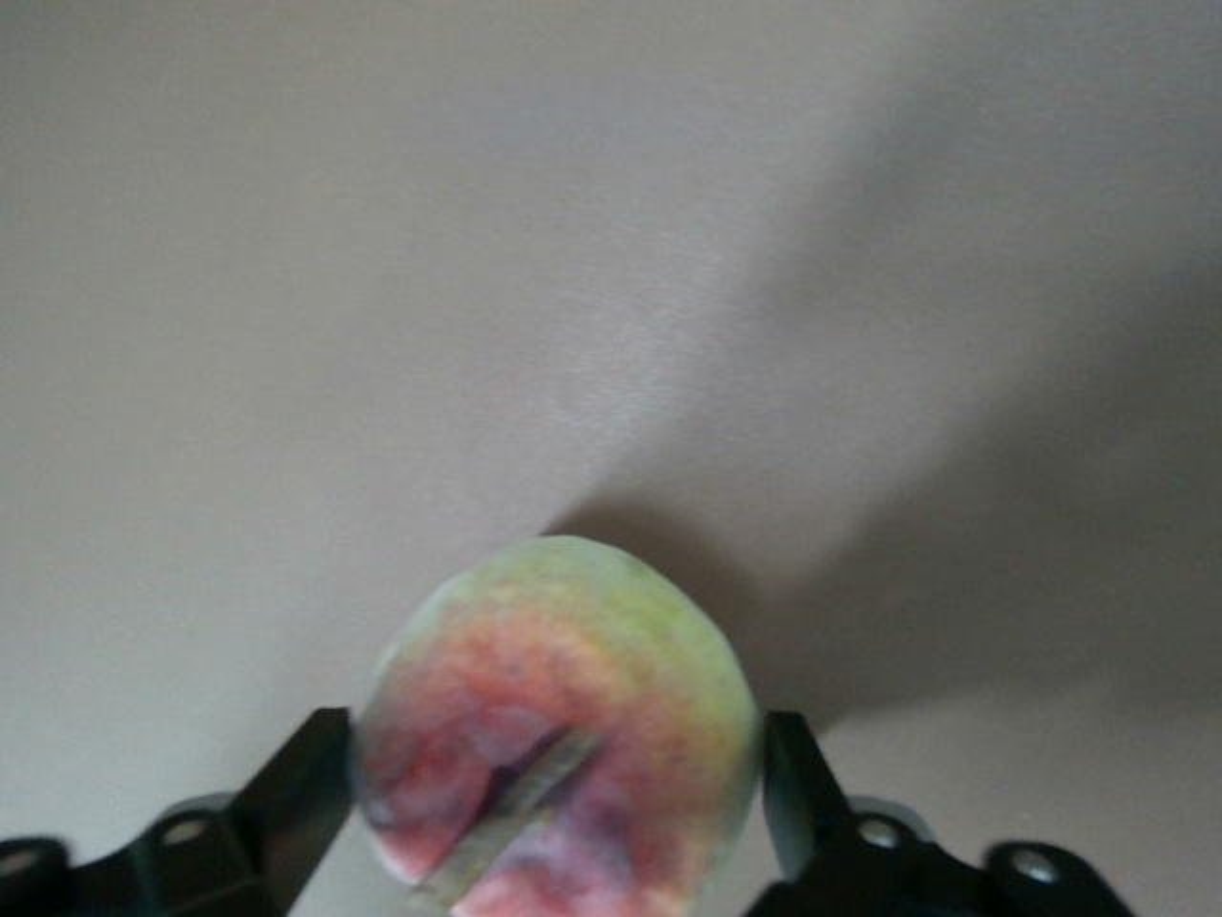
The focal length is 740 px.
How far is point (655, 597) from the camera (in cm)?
14.4
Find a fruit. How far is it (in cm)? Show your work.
Position in the image: (558, 639)
Endpoints: (358, 725), (757, 725)
Size in pixels = 757 - 358 = 399 px
True size ≈ 7.6 cm
Distance from the camera = focal length * true size / size in pixels = 740 * 7.6 / 399 = 14.1 cm
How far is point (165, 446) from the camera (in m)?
0.220
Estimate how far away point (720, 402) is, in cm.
16.2
